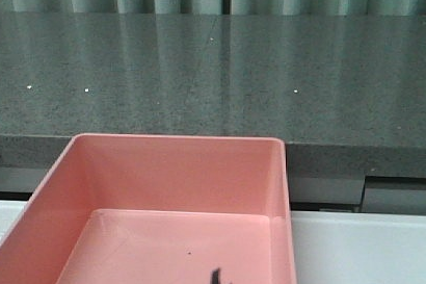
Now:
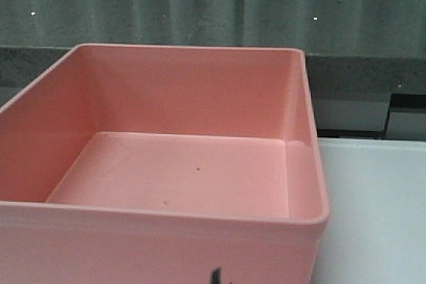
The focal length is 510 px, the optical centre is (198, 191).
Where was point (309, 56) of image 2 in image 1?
[288, 144]
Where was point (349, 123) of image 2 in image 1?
[328, 197]
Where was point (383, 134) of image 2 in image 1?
[360, 207]
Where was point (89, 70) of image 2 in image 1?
[86, 157]
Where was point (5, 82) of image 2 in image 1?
[7, 165]
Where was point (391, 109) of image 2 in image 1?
[366, 186]
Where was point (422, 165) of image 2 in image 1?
[394, 244]
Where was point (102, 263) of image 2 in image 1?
out of view
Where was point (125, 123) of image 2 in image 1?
[120, 202]
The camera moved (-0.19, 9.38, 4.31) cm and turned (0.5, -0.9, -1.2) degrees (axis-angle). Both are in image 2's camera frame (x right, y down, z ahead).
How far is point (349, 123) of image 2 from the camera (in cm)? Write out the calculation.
Same point in image 1: (328, 197)
Lens distortion: small
With the camera's turn undone = (328, 197) rotated by (-0.5, 0.9, 1.2) degrees = (336, 204)
Parallax in y = 204 - 123 = 81 px
Pixels from centre = 204 - 191 = 13 px
Depth = (focal length * move down - pixels from centre * move ahead) / parallax = (510 * 9.38 - 13 * 4.31) / 81 = (4783.8 - 56.03) / 81 = 4727.77 / 81 = 58.4 cm
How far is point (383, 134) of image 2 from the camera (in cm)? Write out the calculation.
Same point in image 1: (360, 207)
Lens distortion: small
With the camera's turn undone = (360, 207) rotated by (-0.5, 0.9, 1.2) degrees = (369, 215)
Parallax in y = 215 - 134 = 81 px
Pixels from centre = 215 - 191 = 24 px
Depth = (focal length * move down - pixels from centre * move ahead) / parallax = (510 * 9.38 - 24 * 4.31) / 81 = (4783.8 - 103.44) / 81 = 4680.36 / 81 = 57.8 cm
